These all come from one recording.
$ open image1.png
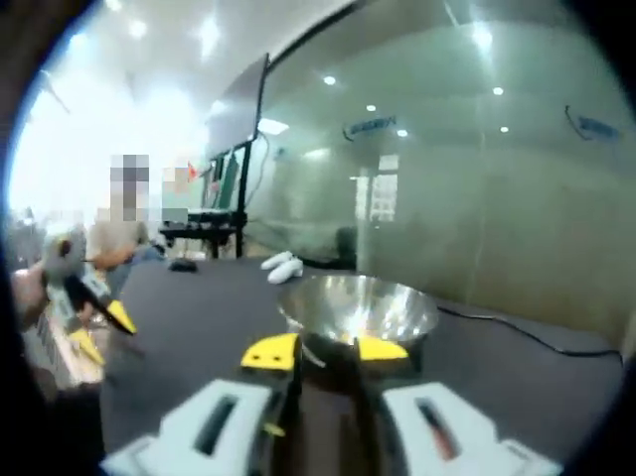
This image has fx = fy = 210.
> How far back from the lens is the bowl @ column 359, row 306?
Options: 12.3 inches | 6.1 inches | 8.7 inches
12.3 inches
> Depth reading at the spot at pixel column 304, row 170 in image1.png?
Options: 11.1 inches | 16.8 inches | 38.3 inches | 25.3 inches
38.3 inches
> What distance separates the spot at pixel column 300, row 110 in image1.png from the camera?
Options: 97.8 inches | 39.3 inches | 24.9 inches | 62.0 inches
39.3 inches
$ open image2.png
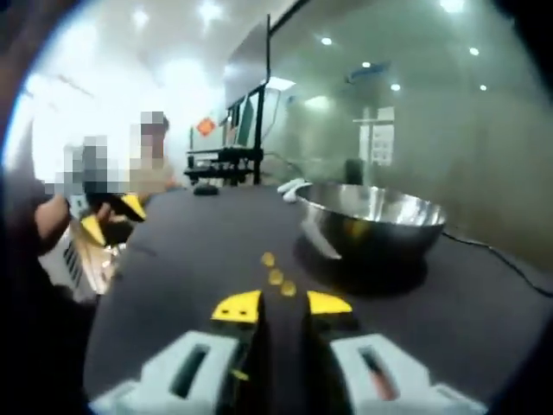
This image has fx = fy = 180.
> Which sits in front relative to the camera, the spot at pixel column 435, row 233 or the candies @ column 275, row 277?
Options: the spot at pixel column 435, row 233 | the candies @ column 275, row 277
the spot at pixel column 435, row 233
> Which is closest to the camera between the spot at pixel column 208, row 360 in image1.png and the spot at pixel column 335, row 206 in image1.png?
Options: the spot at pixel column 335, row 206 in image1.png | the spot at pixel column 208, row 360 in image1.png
the spot at pixel column 208, row 360 in image1.png
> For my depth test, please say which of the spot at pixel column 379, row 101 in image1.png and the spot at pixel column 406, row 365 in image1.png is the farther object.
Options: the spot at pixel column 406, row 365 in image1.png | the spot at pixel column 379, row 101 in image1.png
the spot at pixel column 379, row 101 in image1.png
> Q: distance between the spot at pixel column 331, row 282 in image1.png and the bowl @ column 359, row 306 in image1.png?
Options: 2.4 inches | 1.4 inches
2.4 inches
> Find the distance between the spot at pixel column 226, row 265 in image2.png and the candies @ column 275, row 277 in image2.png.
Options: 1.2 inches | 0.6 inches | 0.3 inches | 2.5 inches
2.5 inches
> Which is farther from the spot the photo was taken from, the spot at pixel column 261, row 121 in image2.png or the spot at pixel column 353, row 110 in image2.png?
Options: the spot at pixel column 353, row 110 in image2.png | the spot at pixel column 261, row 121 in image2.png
the spot at pixel column 261, row 121 in image2.png
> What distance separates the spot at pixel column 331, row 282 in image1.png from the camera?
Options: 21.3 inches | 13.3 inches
13.3 inches
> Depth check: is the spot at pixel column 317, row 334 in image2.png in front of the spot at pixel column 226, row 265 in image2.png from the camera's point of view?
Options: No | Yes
Yes
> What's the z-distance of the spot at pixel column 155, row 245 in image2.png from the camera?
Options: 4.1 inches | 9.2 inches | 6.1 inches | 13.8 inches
9.2 inches
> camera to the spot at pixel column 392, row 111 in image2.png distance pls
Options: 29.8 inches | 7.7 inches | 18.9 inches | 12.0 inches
18.9 inches
